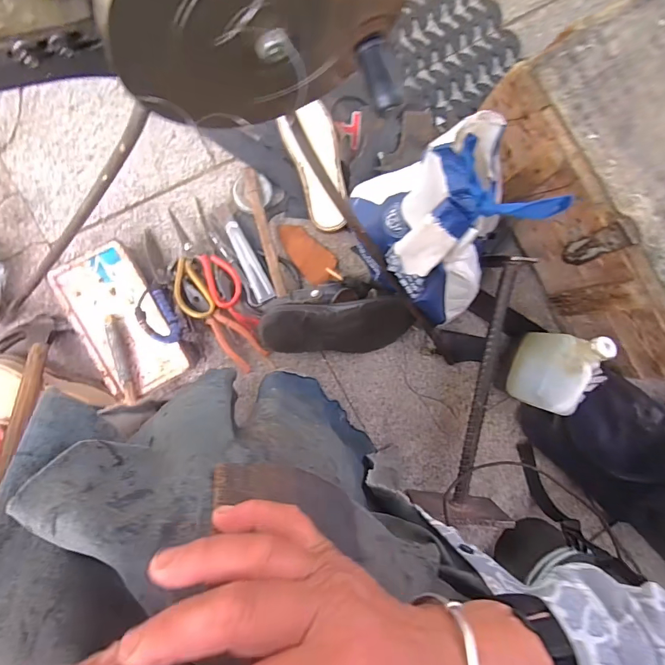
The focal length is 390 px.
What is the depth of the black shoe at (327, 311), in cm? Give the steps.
Edges: (260, 316), (413, 316)
Actual size parallel to the image plane ≈ 24.8 cm
Apparent size = 413 − 260 = 153 px
Distance from the camera = focal length × actual size ÷ apparent size = 390 × 24.8 ÷ 153 = 63.2 cm
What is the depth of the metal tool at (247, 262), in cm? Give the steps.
Edges: (228, 221), (268, 301)
Actual size parallel to the image plane ≈ 14.9 cm
Apparent size = √((268 − 228)² + (301 − 221)²) = 89 px
Distance from the camera = focal length × actual size ÷ apparent size = 390 × 14.9 ÷ 89 = 65.3 cm
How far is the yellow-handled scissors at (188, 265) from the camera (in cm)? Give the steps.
Edges: (169, 210), (209, 317)
Actual size parallel to the image plane ≈ 18.3 cm
Apparent size = √((209 − 169)² + (317 − 210)²) = 114 px
Distance from the camera = focal length × actual size ÷ apparent size = 390 × 18.3 ÷ 114 = 62.6 cm
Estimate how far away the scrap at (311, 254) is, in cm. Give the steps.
Edges: (284, 223), (326, 283)
Actual size parallel to the image plane ≈ 12.5 cm
Apparent size = √((326 − 284)² + (283 − 223)²) = 73 px
Distance from the camera = focal length × actual size ÷ apparent size = 390 × 12.5 ÷ 73 = 66.8 cm
